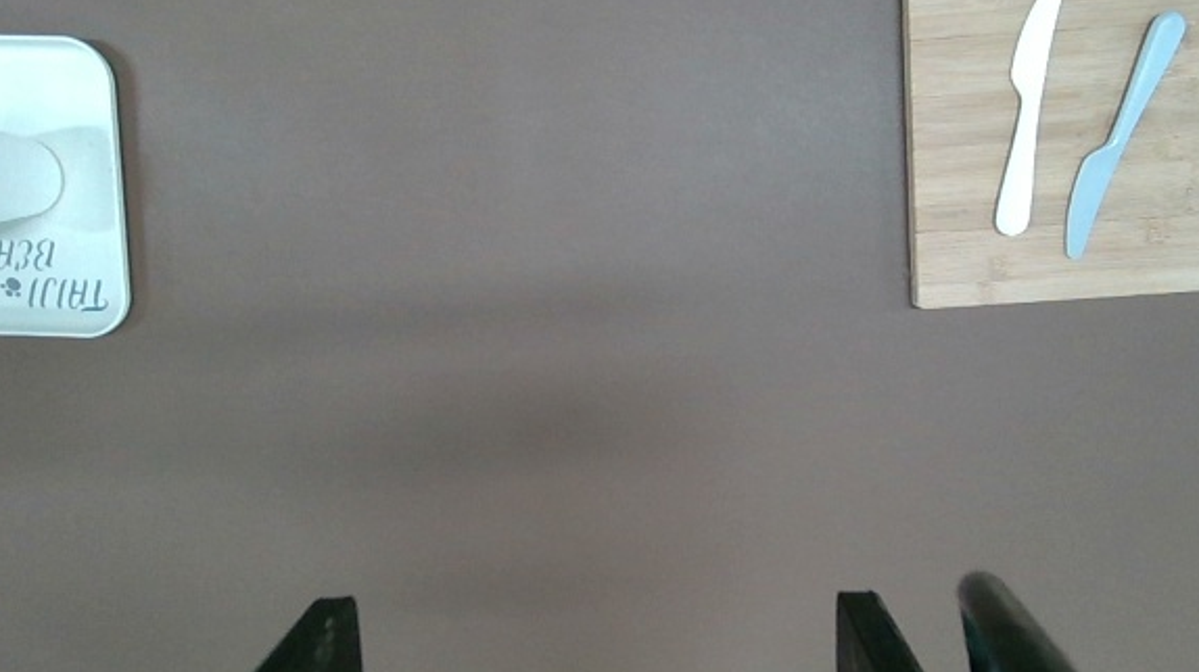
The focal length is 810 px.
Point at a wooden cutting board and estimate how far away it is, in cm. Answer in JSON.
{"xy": [1195, 220], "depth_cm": 56.7}
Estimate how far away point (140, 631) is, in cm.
65.1
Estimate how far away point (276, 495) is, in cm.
63.0
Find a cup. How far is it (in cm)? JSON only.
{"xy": [21, 178], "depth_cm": 55.6}
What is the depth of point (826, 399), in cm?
60.2
